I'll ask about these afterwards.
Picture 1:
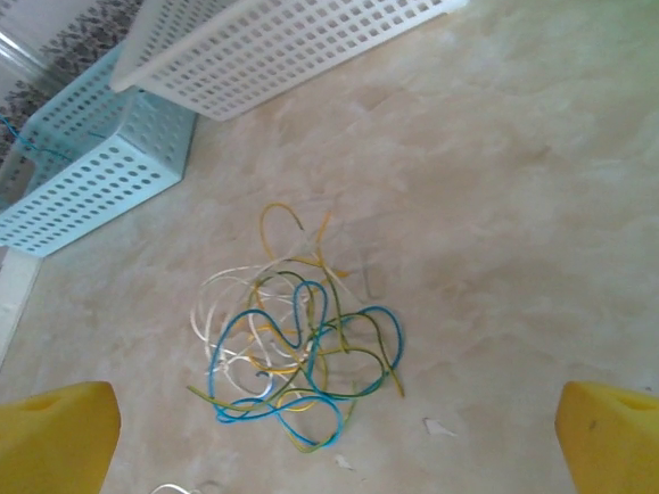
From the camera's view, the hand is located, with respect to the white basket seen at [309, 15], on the right.
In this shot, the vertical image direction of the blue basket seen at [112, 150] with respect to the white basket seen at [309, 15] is down.
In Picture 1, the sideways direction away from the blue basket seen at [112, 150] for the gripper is right.
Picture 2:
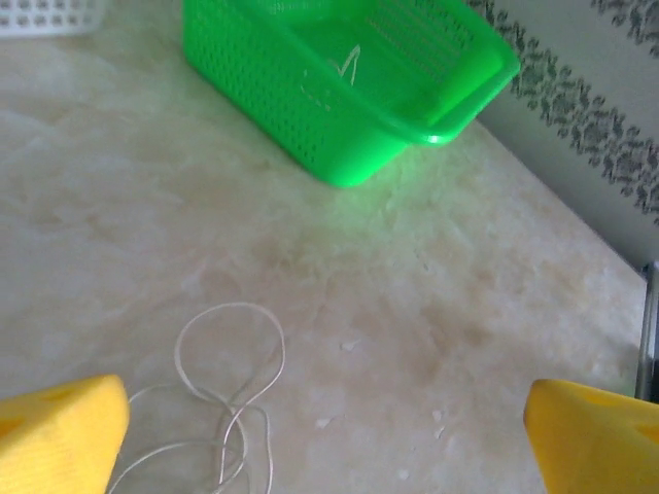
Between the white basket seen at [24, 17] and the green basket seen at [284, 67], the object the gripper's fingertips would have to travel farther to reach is the white basket.
